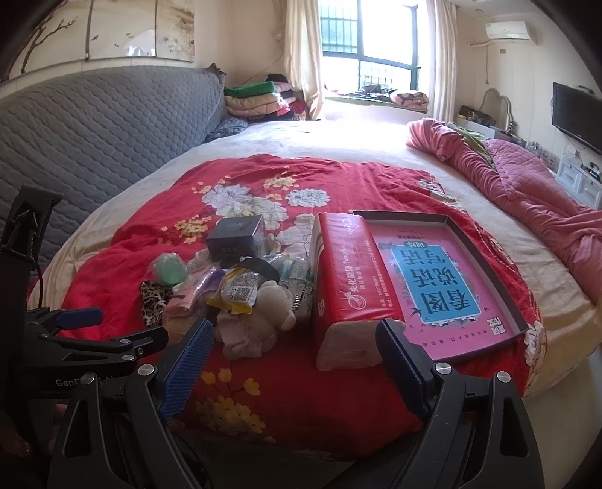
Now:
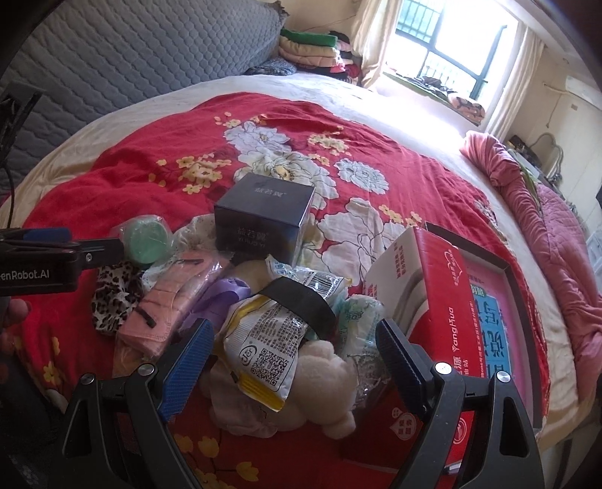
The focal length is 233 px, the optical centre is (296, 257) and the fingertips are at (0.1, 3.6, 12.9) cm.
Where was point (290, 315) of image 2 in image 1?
[250, 271]
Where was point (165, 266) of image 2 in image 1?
[185, 280]
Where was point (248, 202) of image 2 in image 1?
[223, 233]
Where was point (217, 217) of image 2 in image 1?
[209, 248]
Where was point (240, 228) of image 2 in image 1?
[223, 247]
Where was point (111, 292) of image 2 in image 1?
[154, 302]
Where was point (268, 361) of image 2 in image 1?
[241, 291]
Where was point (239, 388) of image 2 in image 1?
[232, 316]
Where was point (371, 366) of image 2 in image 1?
[302, 286]
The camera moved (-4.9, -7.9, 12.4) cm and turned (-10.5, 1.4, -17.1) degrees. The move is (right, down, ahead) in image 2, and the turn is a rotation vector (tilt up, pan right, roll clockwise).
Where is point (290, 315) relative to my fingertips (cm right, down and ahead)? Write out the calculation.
Match in image 1: (250, 271)
Lens distortion: small
Corrected for the turn = (250, 271) rotated by (10.5, -1.4, 17.1) degrees = (248, 213)
Parallax in y = 213 - 315 = -102 px
Pixels from centre = 213 - 257 = -44 px
Depth = (focal length · move down - pixels from centre · move ahead) / parallax = (233 · (-7.9) - (-44) · 12.4) / (-102) = (-1840.7 - (-545.6)) / (-102) = -1295.1 / (-102) = 12.7 cm
Right of the camera = (x - centre x) · depth / focal length = (290 - 296) · 12.7 / 233 = -0.3 cm
Down from the camera = (y - centre y) · depth / focal length = (315 - 257) · 12.7 / 233 = 3.2 cm
From the fingertips = (right, down, depth) - fingertips = (-0.3, 3.2, 12.7) - (0.1, 3.6, 12.9) = (-0.4, -0.4, -0.2) cm
Between the fingers? yes
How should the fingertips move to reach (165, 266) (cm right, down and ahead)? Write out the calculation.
Match in image 1: (185, 280)
Lens distortion: large, but it mostly cancels out here
Corrected for the turn = (185, 280) rotated by (10.5, -1.4, 17.1) degrees = (181, 202)
Parallax in y = 202 - 266 = -64 px
Pixels from centre = 202 - 257 = -55 px
Depth = (focal length · move down - pixels from centre · move ahead) / parallax = (233 · (-7.9) - (-55) · 12.4) / (-64) = (-1840.7 - (-682)) / (-64) = -1158.7 / (-64) = 18.1 cm
Right of the camera ≈ -11.4 cm
Down from the camera ≈ 0.8 cm
From the fingertips = (right, down, depth) - fingertips = (-11.4, 0.8, 18.1) - (0.1, 3.6, 12.9) = (-11.5, -2.8, 5.2) cm
Between the fingers? no
